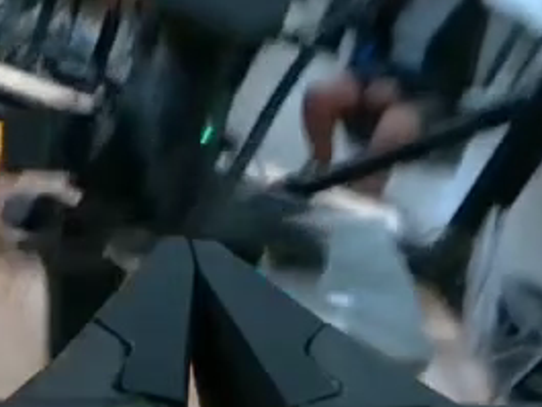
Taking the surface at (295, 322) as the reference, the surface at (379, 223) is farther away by 544 millimeters.
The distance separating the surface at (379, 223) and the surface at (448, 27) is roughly 2201 millimeters.
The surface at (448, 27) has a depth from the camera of 2636 millimeters.
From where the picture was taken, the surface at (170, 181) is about 293 millimeters away.
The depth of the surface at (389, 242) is 613 millimeters.
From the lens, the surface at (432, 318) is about 722 millimeters away.
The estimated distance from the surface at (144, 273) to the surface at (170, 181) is 207 millimeters.
